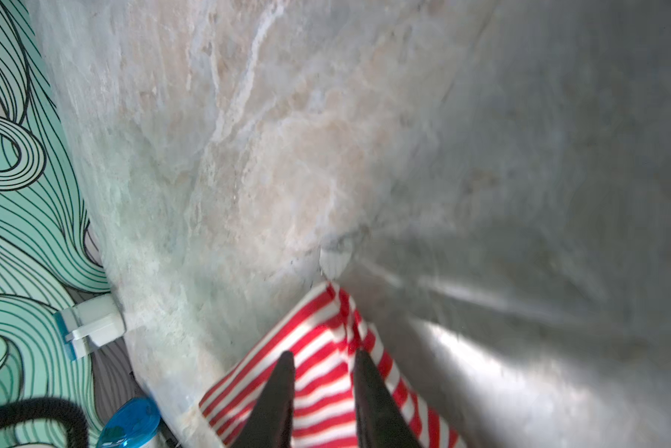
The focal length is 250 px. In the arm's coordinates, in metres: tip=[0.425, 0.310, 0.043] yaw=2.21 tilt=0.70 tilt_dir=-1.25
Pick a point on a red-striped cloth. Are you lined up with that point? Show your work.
Red-striped cloth: pixel (324, 330)
Where the gripper would land if it went straight down: (353, 329)
Gap right in the image: about -0.014 m
Gap up in the image: about -0.006 m
Image right, in the arm's axes = (cos(yaw), sin(yaw)) = (cos(2.21), sin(2.21)) = (-0.597, 0.803)
Image up, in the arm's axes = (-sin(yaw), cos(yaw)) = (-0.803, -0.597)
Move = gap right * image right + gap up * image up = -0.014 * (-0.597, 0.803) + (-0.006) * (-0.803, -0.597) = (0.013, -0.008) m
Goal = tip + move = (0.425, 0.310) + (0.013, -0.008) = (0.438, 0.302) m
Distance to move = sqrt(0.013^2 + (-0.008)^2) = 0.015 m
Lined up (within 0.02 m)? 0.015 < 0.02, so yes
